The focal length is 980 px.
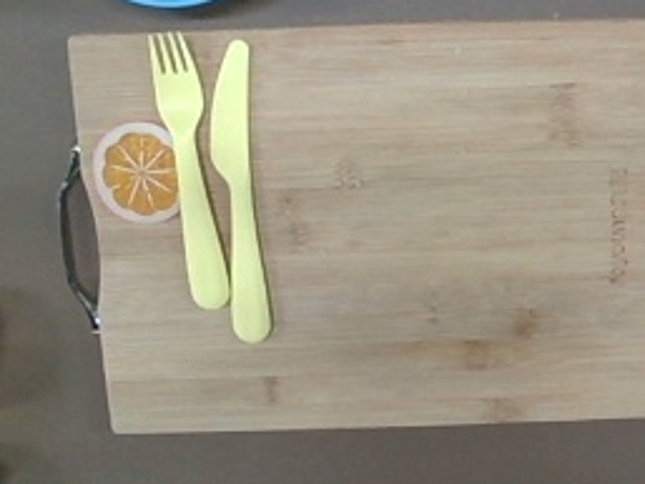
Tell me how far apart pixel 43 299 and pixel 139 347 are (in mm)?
65

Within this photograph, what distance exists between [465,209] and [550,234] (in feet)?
0.168

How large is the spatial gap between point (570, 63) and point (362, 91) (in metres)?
0.116

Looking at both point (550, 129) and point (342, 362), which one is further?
point (342, 362)

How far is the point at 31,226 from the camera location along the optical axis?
1.967 feet

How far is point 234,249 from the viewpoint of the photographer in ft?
1.866

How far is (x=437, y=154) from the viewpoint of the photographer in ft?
1.781

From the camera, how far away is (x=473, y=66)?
20.74 inches

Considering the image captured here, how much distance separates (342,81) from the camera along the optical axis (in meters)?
0.539

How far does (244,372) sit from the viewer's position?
0.595 meters

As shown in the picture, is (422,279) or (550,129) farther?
(422,279)

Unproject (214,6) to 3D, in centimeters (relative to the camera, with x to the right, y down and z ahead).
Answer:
(-5.9, -13.2, 55.0)

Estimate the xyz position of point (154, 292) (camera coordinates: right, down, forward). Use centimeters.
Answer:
(-9.4, 2.8, 58.7)

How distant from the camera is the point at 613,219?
0.540 meters

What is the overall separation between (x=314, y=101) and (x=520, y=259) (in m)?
0.148

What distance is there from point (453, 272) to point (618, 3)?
0.180m

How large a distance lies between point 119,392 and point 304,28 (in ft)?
0.797

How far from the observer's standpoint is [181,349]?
0.595 metres

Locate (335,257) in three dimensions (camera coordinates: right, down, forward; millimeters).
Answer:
(9, 8, 568)

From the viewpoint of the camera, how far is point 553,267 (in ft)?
1.811
